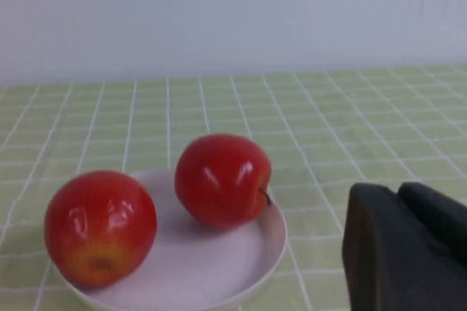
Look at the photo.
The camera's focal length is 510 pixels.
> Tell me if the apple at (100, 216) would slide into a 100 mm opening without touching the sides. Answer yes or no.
yes
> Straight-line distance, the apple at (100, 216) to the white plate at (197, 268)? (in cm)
9.7 cm
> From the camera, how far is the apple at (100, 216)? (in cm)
34.9 cm
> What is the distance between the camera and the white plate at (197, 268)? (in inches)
15.7 in
